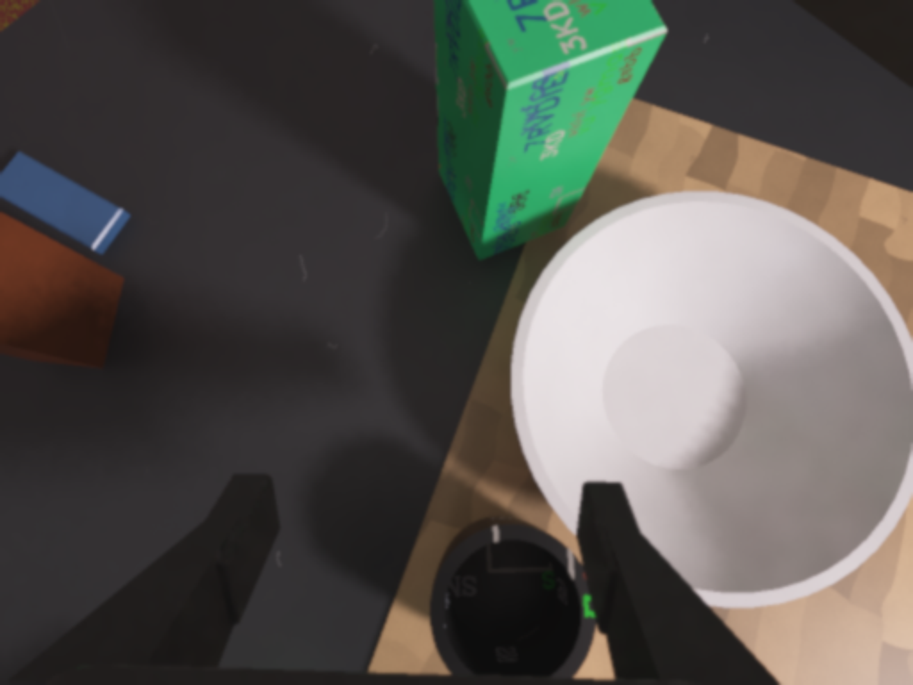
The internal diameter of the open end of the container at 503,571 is 0.042 meters.
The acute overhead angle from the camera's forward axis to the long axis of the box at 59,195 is 65 deg.
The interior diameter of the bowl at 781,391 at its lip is 0.129 meters.
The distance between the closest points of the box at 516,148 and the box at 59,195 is 0.131 meters.
